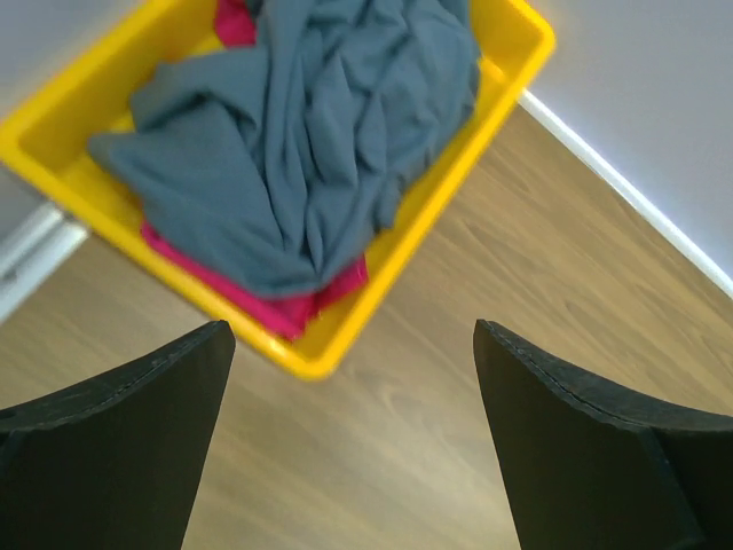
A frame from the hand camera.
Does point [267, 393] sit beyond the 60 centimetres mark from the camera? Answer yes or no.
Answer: no
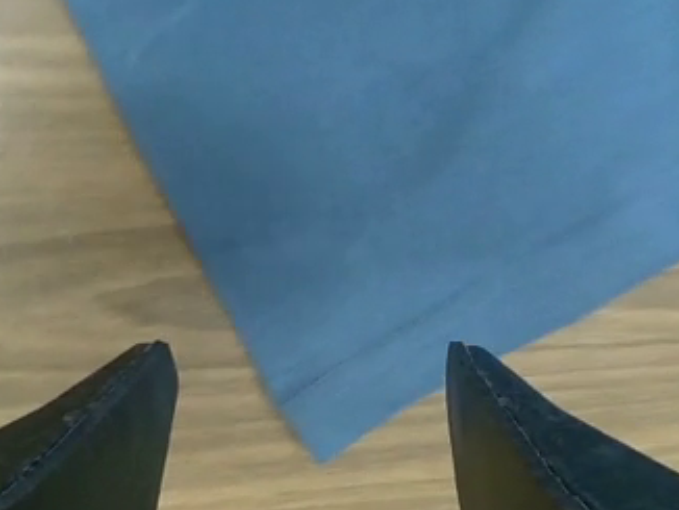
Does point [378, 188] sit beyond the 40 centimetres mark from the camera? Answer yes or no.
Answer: no
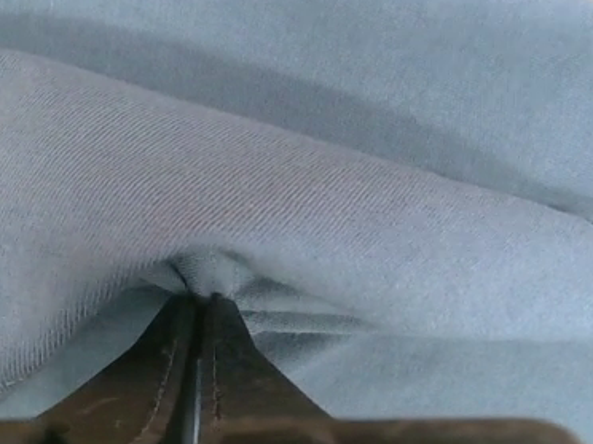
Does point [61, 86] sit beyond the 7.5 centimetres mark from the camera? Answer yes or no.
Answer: yes
